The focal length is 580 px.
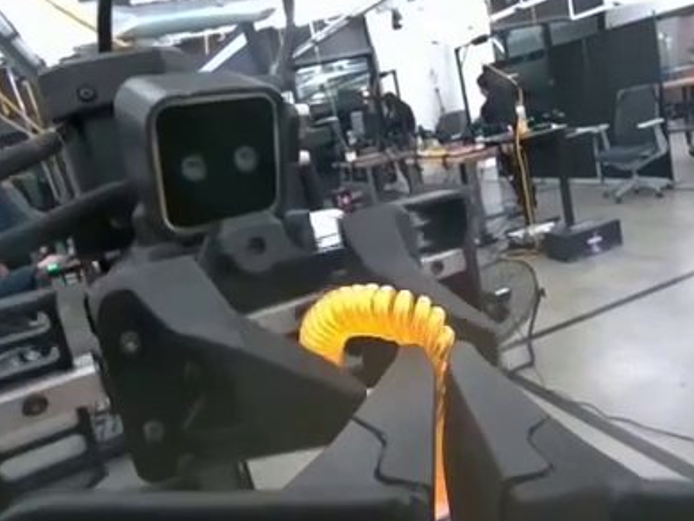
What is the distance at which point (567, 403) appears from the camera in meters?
2.499

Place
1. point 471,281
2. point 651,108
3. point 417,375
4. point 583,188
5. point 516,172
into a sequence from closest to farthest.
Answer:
point 417,375 < point 471,281 < point 516,172 < point 651,108 < point 583,188

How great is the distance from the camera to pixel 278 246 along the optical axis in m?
0.205

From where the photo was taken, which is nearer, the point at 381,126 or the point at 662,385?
the point at 662,385

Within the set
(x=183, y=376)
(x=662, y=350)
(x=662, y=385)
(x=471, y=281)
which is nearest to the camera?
(x=183, y=376)

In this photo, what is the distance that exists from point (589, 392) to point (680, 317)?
90.8 cm

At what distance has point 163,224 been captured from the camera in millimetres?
196

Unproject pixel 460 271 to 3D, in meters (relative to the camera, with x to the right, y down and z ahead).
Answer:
(0.046, 0.004, 0.234)

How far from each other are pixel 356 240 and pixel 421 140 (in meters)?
5.973

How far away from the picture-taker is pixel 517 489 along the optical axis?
0.060m

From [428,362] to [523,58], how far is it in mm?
5766

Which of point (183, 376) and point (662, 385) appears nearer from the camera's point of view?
point (183, 376)

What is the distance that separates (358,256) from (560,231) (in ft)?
15.705

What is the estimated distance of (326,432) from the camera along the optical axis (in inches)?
5.06

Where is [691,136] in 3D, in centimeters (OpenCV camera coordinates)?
(382.5, -137.3, 623.7)

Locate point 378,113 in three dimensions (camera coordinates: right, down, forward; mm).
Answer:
(322, -1485, 5898)

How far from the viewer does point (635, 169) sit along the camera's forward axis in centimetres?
582.6

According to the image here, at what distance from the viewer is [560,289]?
3885mm

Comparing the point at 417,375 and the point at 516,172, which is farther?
the point at 516,172

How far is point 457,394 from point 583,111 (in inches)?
234.36

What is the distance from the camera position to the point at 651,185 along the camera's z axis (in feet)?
19.181

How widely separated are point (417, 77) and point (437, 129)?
0.562m

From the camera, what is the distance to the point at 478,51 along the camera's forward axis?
5.709 meters
